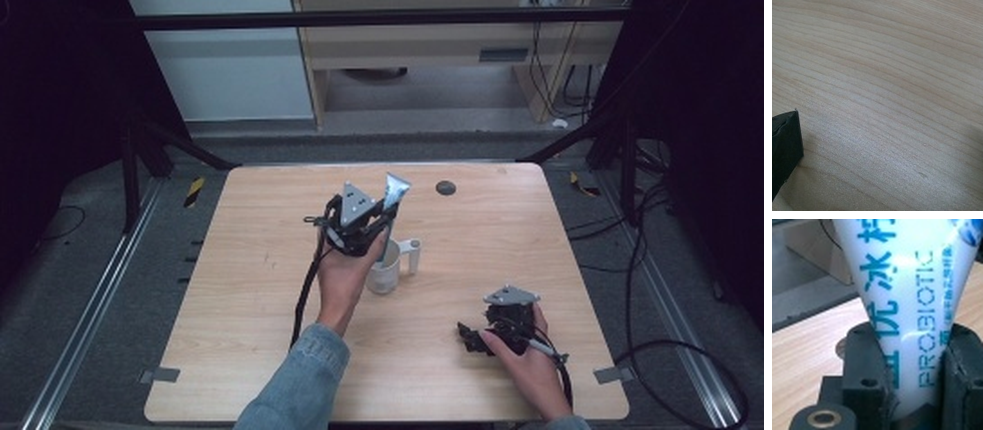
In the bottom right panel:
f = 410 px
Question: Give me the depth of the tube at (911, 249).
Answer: 8.6 centimetres

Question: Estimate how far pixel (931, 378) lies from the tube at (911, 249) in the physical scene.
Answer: 2.9 centimetres

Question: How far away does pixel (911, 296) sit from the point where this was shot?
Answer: 8.8 centimetres

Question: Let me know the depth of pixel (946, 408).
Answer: 9.1 centimetres

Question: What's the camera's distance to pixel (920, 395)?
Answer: 9.3 centimetres

